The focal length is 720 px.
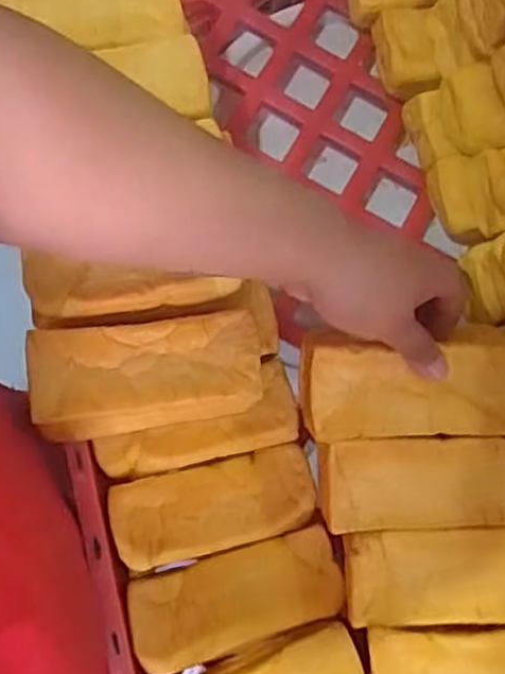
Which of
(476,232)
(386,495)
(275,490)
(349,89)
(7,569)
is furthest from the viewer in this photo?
(349,89)

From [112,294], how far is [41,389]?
7.0 cm

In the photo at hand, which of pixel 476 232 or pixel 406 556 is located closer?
pixel 406 556

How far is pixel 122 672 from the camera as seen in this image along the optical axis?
0.445m

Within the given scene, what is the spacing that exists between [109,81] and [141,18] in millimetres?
190

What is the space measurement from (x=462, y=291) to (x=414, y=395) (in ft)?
0.244

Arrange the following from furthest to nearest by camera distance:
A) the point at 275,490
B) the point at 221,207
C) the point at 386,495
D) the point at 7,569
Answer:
the point at 275,490
the point at 386,495
the point at 221,207
the point at 7,569

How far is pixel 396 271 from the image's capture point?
0.395 metres

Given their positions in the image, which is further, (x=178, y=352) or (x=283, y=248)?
(x=178, y=352)

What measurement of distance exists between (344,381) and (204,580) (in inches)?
6.35

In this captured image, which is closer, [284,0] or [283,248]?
[283,248]

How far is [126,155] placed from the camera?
34.1 cm

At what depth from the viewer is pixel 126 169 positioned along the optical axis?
1.115ft

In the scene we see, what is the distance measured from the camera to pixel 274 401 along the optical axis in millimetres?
502

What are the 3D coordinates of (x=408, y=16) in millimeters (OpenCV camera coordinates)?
(126, -259, 559)

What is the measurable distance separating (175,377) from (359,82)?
1.062 ft

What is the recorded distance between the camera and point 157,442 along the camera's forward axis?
489mm

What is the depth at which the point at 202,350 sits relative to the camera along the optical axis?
1.495ft

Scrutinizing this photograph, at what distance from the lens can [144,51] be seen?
49.9 centimetres

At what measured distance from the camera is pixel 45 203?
326 mm

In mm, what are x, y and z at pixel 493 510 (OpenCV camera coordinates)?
(148, 105, 442)

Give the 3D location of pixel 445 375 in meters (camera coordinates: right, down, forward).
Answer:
(0.117, 0.022, 0.433)

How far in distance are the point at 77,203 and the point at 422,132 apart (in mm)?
335
